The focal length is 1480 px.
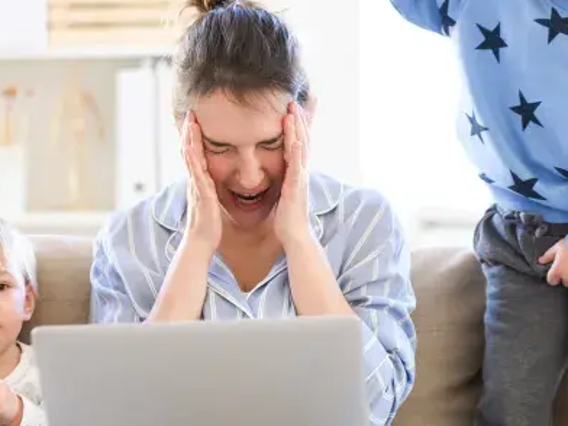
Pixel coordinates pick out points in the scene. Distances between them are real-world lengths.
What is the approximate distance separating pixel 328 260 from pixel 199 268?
165 mm

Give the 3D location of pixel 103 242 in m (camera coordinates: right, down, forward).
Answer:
(-0.22, 0.04, 1.83)

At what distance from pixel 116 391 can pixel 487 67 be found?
0.83 metres

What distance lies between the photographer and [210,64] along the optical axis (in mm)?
1761

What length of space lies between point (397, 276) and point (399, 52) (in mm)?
2020

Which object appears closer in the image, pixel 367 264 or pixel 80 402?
pixel 80 402

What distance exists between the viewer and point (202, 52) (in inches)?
69.7

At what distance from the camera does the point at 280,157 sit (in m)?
1.80

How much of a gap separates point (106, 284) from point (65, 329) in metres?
0.46

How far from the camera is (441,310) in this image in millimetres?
1899

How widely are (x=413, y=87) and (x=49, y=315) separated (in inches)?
81.0

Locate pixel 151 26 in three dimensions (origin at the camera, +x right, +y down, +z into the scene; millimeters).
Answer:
(-338, -474, 3752)

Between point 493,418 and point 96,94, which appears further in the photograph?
point 96,94

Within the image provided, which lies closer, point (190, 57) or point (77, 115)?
point (190, 57)

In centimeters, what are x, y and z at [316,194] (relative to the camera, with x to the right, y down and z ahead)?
(4, -2, 186)

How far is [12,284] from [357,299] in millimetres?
417

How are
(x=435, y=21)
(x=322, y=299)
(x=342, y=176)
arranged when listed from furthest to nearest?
(x=342, y=176)
(x=435, y=21)
(x=322, y=299)

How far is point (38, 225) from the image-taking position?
12.5ft

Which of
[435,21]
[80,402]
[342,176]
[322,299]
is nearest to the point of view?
[80,402]

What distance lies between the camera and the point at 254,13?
1.80 m

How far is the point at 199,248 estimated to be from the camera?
1.75 m

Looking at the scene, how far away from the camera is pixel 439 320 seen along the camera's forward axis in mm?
1895

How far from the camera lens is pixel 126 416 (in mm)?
1360
